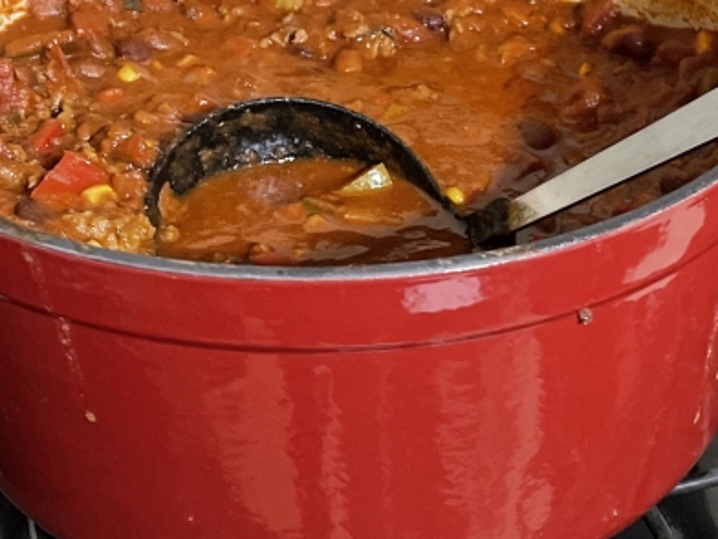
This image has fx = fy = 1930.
Question: What's the straight distance from the black ladle at [281, 145] over to the diced red pepper at [70, 176] (cm)? Round it.
Answer: 6

